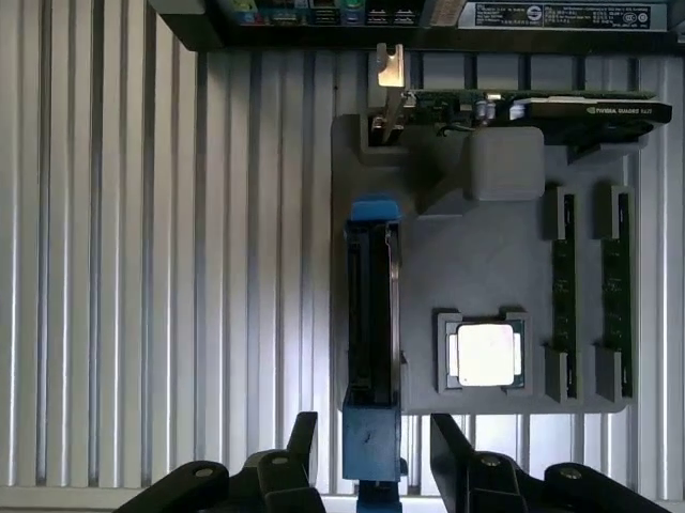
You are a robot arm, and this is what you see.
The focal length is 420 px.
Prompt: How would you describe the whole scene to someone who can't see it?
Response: A grey fixture sits on a ribbed silver surface and holds several computer components, including a chip with a shiny square top and some narrow green boards. A long black and blue part stands out near the middle, and dark gripper fingers reach in from below. Part of a larger piece of equipment with a label is visible along the top edge.

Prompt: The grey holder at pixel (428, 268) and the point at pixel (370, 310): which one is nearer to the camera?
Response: The point at pixel (370, 310) is nearer the lens.

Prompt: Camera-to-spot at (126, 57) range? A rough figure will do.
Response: Maybe 0.30 metres.

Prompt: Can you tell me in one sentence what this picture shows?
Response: It is a view from above of computer parts resting in a grey holder on a ridged metallic surface, with black gripper fingers at the bottom edge.

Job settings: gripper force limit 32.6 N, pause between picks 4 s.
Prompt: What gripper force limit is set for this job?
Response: The gripper force limit is 32.6 N.

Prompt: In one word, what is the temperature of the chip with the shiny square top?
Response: Unknown

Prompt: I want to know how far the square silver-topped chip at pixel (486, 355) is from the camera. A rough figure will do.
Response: Around 0.28 metres.

